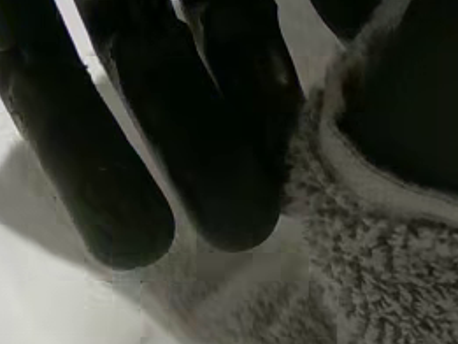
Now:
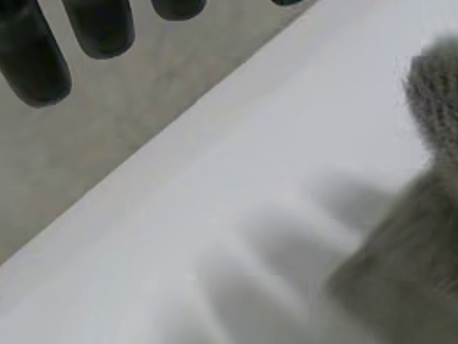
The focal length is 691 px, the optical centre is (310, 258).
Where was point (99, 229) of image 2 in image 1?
out of view
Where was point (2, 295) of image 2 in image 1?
out of view
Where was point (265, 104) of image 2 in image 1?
out of view
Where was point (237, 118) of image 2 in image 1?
out of view
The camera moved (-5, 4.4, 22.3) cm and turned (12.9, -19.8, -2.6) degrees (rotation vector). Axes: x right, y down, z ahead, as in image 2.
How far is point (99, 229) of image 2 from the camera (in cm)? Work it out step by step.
Same point in image 1: out of view, so can't triangulate
Estimated depth: about 44.5 cm
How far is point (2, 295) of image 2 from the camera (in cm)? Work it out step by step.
Same point in image 1: out of view, so can't triangulate
Estimated depth: about 47.0 cm
